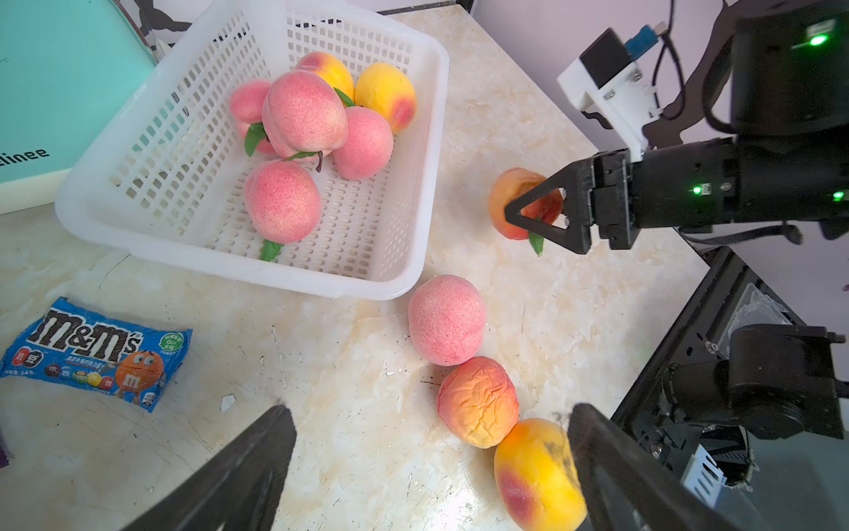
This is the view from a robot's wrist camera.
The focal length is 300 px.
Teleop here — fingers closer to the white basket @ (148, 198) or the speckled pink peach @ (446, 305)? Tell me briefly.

Looks like the speckled pink peach.

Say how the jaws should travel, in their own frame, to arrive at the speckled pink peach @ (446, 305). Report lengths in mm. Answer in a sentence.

It's 18 millimeters right, 72 millimeters down and 160 millimeters forward.

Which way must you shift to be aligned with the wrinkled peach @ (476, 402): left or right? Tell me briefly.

Right!

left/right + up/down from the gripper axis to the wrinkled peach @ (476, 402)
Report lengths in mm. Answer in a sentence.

In the gripper's frame, pointing the fingers straight at the wrinkled peach @ (476, 402) calls for a shift of 42 millimeters right and 135 millimeters down.

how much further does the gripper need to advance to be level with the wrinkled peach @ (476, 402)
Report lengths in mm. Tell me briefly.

Looks like 113 millimeters.

